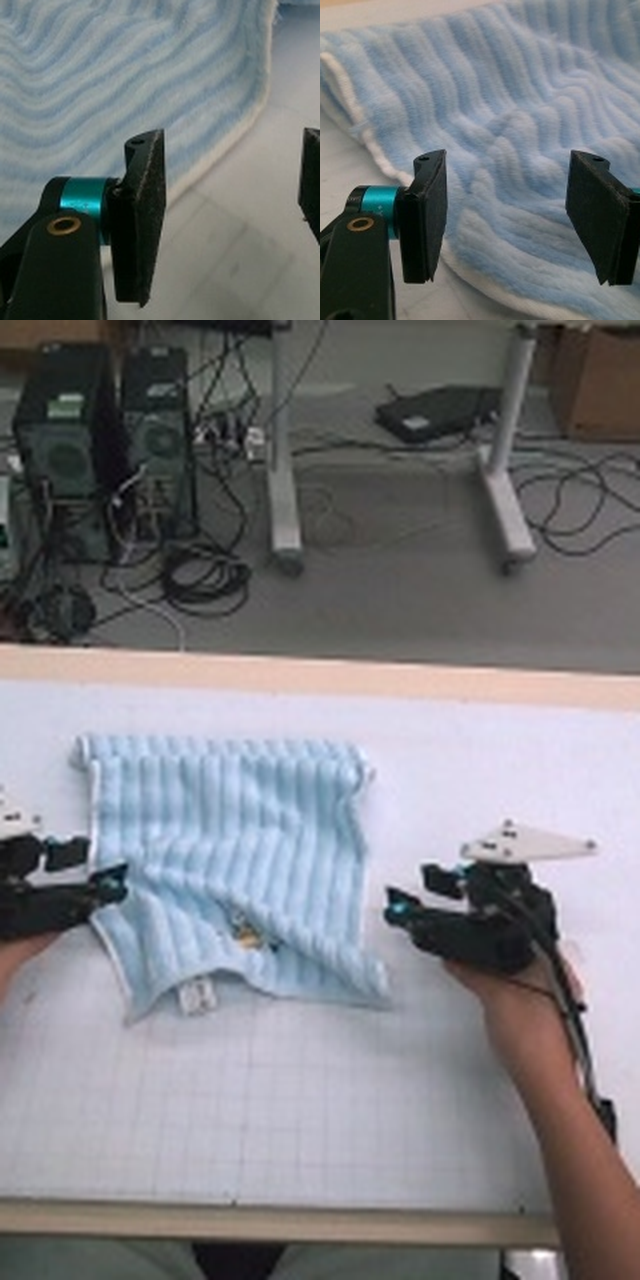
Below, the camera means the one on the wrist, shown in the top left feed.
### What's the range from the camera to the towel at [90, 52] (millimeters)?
226 millimeters

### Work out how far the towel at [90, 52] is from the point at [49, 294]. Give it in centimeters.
19.1 centimeters

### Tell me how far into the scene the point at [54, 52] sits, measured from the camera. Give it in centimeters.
23.3 centimeters

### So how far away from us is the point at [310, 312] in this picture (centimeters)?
11.6 centimeters

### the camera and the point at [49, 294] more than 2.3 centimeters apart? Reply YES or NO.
YES

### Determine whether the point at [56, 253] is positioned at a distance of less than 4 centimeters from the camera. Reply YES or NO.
NO

